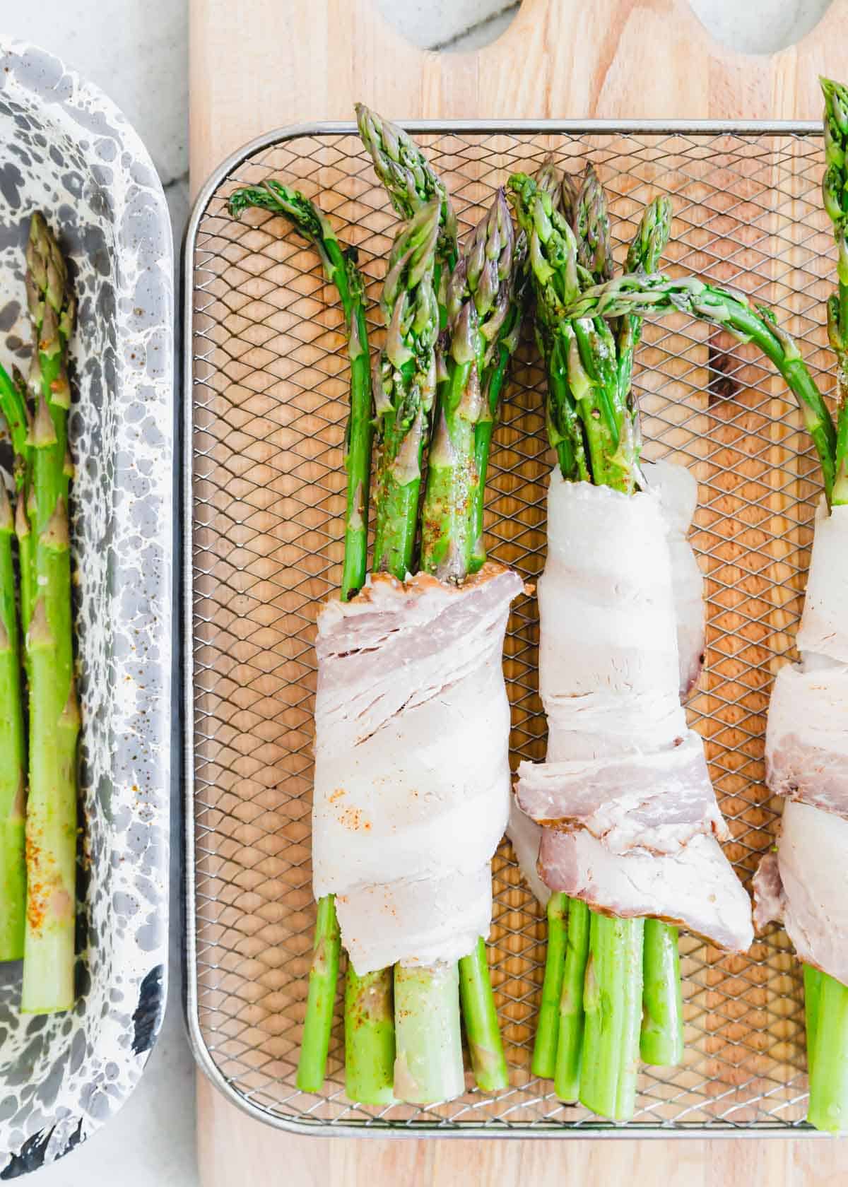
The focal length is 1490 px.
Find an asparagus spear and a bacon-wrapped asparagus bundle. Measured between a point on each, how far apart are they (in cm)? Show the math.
Asparagus spear: at (596, 461), depth ≈ 29.3 cm
Bacon-wrapped asparagus bundle: at (410, 663), depth ≈ 29.3 cm
Offset in the image plane ≈ 5.4 cm
Depth offset = 29.3 − 29.3 = 0.0 cm
Straight-line distance = √(offset in the image plane² + depth offset²) = √(5.4² + 0.0²) = 5.4 cm
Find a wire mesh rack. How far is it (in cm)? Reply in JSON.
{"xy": [297, 564], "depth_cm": 31.5}
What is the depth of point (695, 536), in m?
0.317
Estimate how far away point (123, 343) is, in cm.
28.8
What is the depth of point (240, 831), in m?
0.312
